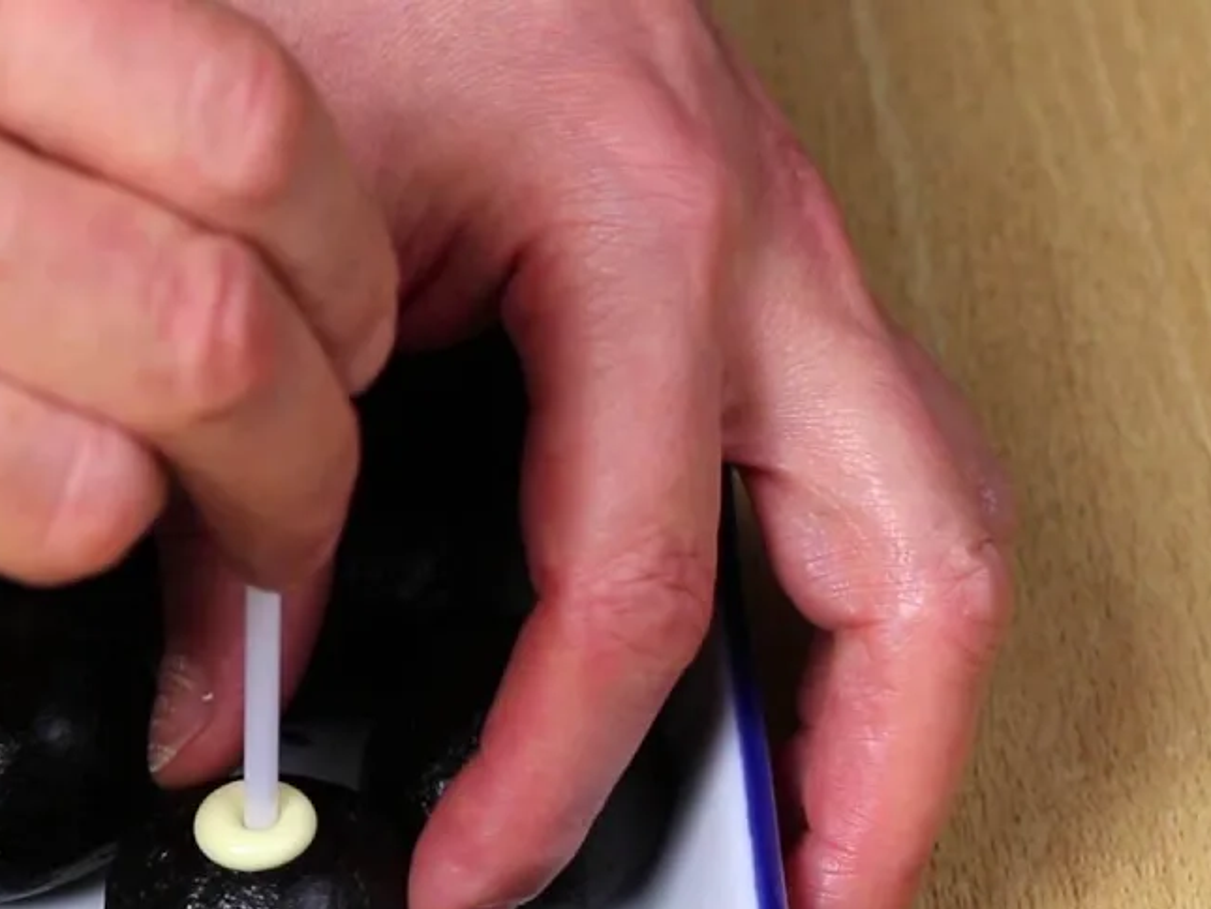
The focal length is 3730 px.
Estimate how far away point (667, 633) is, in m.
0.43
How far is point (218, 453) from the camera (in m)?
0.37
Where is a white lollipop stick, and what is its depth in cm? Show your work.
Location: (261, 710)
Edge pixels: (261, 590), (261, 829)
Size in pixels = 829 - 590 = 239 px
Real size ≈ 2.8 cm
Distance = focal length · real size / size in pixels = 3730 · 2.8 / 239 = 43.7 cm
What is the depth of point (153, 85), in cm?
35.4
